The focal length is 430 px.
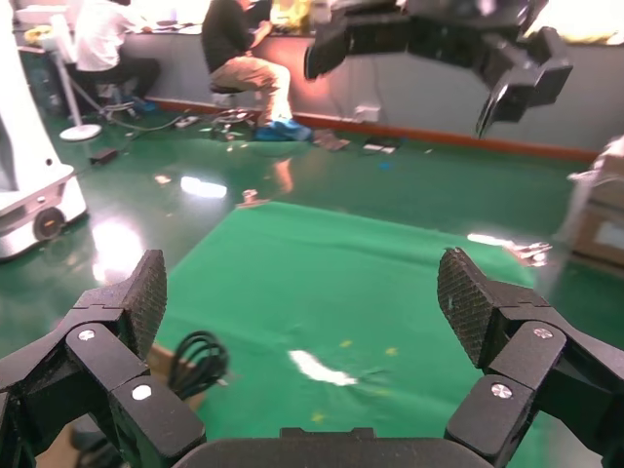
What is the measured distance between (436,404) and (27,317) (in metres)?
1.813

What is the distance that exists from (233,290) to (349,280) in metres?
0.195

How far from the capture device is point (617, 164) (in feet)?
5.781

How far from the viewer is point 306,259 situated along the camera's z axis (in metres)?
0.768

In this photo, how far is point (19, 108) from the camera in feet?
6.428

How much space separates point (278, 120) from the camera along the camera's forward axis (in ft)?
11.182

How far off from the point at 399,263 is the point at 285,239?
217mm

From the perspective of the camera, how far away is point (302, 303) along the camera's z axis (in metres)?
0.673

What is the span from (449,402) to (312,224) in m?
0.432

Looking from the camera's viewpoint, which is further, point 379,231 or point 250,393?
point 379,231

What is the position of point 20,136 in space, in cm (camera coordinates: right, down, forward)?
(-144.9, -48.5, 199.0)

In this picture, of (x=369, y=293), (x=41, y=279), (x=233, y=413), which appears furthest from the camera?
(x=41, y=279)

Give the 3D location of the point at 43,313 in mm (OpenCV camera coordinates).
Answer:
(-1162, 344, 1731)

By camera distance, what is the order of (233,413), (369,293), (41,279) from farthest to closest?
(41,279), (369,293), (233,413)

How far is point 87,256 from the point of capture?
210.3 cm

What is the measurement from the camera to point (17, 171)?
201.0 cm

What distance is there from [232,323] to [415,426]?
0.289m

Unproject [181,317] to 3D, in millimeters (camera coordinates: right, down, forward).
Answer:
(-203, 130, 643)

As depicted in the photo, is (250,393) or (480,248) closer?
(250,393)

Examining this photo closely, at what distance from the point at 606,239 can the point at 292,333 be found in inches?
72.86

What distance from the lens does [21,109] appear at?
197.0cm

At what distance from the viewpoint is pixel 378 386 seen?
1.803 feet
